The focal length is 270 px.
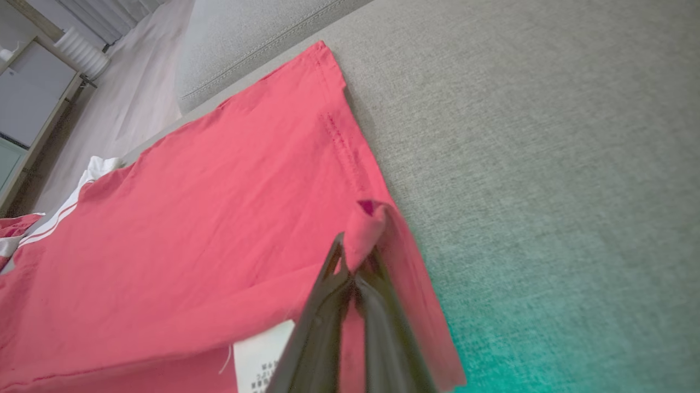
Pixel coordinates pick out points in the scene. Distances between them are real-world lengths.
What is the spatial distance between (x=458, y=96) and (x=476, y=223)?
0.243 ft

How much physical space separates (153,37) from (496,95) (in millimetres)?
3014

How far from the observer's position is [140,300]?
0.160m

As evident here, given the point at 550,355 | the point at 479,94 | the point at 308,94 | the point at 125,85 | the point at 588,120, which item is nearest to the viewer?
the point at 550,355

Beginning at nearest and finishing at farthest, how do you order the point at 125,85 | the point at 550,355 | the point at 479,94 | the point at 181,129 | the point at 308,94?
the point at 550,355 < the point at 479,94 < the point at 308,94 < the point at 181,129 < the point at 125,85

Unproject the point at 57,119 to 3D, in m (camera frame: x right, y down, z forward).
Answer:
(-2.287, -0.772, 1.980)

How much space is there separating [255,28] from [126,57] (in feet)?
9.249

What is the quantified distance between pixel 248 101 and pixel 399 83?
12.7cm

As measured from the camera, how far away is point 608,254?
0.296 ft

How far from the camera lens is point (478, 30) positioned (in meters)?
0.160

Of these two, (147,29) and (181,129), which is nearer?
(181,129)

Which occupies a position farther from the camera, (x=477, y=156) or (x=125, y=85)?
(x=125, y=85)

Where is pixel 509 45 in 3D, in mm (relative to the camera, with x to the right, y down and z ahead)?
(88, -96, 145)

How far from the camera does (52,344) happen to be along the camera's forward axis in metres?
0.173

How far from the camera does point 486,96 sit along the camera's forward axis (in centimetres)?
13.5

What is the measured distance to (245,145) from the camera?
7.46 inches

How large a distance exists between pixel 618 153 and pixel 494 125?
0.158 ft

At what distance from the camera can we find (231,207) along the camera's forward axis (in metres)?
0.163

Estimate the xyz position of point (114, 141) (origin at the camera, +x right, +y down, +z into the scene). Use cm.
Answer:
(-130.4, -42.5, 144.5)

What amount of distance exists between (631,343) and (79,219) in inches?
15.30

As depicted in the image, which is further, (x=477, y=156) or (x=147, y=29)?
(x=147, y=29)

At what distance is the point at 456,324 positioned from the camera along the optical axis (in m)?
0.098

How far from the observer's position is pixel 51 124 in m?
1.874
